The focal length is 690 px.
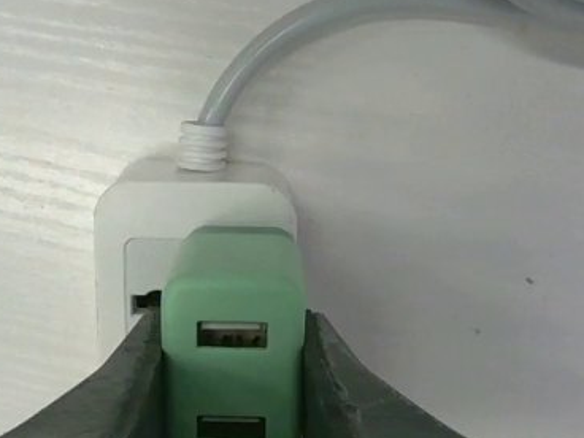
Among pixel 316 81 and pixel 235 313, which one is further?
pixel 316 81

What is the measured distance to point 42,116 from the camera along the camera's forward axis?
0.186 meters

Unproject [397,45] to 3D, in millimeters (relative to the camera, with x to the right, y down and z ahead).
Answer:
(27, -46, 185)

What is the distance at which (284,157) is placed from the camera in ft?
0.625

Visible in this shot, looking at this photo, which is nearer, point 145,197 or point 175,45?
point 145,197

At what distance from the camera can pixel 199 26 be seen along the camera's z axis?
18.2 centimetres

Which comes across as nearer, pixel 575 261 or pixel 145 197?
pixel 145 197

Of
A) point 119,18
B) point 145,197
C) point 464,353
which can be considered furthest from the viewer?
point 464,353

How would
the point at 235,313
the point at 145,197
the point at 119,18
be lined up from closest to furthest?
the point at 235,313 < the point at 145,197 < the point at 119,18

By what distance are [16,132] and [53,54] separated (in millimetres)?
24

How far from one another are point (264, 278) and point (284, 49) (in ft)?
0.277

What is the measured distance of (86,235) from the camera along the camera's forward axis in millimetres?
193

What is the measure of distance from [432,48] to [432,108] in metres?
0.016

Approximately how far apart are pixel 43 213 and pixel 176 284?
0.293 feet

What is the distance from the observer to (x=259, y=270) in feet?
0.410

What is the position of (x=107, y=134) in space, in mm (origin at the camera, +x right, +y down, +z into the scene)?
(-51, -23, 187)

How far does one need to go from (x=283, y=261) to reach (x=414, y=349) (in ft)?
0.279

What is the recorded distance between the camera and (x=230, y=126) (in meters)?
0.188

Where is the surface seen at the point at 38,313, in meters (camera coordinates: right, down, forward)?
(-0.075, 0.028, 0.197)

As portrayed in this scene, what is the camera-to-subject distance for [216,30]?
183 mm

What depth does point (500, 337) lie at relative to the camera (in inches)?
8.04

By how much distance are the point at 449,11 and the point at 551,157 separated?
49mm

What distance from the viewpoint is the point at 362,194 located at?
194mm
